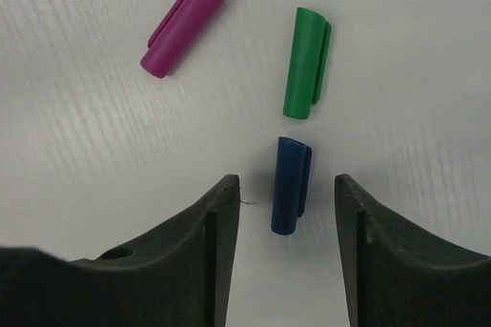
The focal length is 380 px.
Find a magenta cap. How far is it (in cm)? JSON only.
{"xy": [183, 28], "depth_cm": 14.1}
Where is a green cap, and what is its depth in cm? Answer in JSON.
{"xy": [304, 63], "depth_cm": 14.3}
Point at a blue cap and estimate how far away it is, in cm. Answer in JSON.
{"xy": [290, 184], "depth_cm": 15.5}
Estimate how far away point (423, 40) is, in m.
0.150
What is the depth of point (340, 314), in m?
0.178
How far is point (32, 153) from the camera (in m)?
0.159
